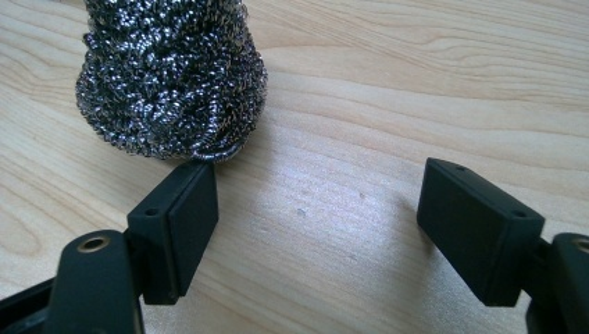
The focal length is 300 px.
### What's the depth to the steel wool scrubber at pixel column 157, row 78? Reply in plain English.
Looks like 7.7 cm.

